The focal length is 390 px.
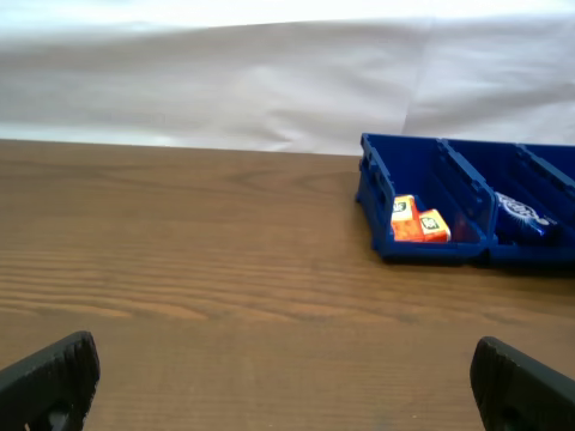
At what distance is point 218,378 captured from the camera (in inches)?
10.82

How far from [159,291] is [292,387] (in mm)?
146

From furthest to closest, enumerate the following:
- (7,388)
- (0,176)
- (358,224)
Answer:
(0,176) > (358,224) > (7,388)

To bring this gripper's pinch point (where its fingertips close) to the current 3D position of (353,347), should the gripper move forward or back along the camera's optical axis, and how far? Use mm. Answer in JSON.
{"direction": "forward", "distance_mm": 211}

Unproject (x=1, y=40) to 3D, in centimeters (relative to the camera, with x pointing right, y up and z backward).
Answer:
(-39.2, 24.1, -51.8)

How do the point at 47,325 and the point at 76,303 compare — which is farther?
the point at 76,303

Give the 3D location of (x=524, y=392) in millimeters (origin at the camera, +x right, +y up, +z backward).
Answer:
(44, -33, -73)

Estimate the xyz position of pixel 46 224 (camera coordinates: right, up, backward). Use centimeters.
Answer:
(-26.2, -1.0, -41.2)

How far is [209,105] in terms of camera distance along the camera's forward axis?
0.572 metres

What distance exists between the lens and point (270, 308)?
33.5 cm

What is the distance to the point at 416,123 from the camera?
1.944 ft

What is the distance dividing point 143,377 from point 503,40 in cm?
58.9

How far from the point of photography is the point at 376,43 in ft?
1.729

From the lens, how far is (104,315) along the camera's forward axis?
1.031ft

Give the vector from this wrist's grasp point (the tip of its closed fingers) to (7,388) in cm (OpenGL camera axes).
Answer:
(-5.0, 0.4, 2.6)

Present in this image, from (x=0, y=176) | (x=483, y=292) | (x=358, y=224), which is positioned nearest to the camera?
(x=483, y=292)

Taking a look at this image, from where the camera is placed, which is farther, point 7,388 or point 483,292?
point 483,292

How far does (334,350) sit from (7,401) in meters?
0.259

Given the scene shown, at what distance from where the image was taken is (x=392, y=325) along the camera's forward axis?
0.330 metres

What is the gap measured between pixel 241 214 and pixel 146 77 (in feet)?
0.859

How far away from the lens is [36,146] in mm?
574

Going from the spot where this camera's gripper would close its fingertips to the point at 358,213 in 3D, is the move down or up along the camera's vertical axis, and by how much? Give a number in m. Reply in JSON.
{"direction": "up", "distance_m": 0.038}

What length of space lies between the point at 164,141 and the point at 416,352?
46.9 cm

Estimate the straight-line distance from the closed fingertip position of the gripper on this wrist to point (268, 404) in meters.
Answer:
0.190

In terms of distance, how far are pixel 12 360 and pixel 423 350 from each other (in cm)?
30.9

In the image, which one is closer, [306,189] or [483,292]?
[483,292]

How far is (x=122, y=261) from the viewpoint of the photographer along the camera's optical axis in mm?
371
